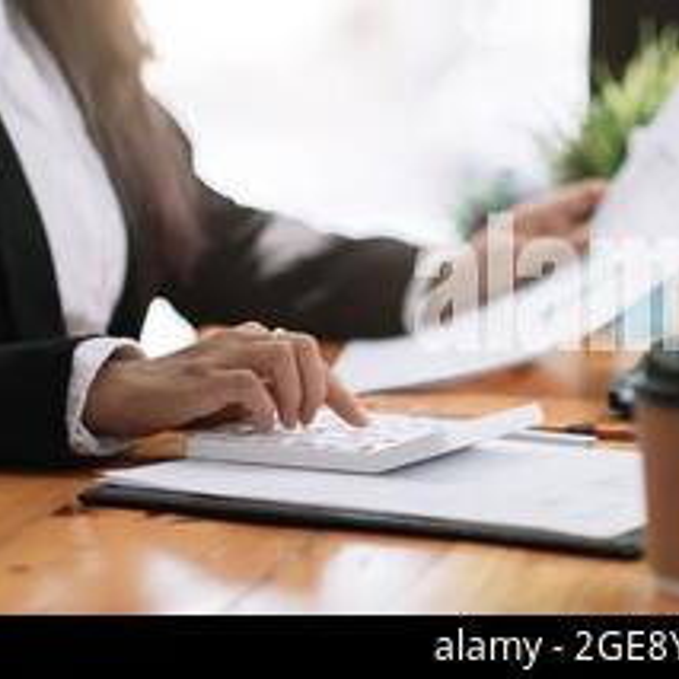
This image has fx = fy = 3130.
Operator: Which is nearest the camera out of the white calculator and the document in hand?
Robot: white calculator
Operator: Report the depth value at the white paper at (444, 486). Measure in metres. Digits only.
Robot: 1.48
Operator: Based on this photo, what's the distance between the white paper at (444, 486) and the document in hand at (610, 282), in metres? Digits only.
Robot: 0.42
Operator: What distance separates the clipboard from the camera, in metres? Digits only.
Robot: 1.42
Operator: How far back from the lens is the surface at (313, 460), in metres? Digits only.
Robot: 1.52
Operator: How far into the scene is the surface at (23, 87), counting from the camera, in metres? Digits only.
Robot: 1.89
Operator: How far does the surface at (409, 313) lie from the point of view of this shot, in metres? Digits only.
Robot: 2.05
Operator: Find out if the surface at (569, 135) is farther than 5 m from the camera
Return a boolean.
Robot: false
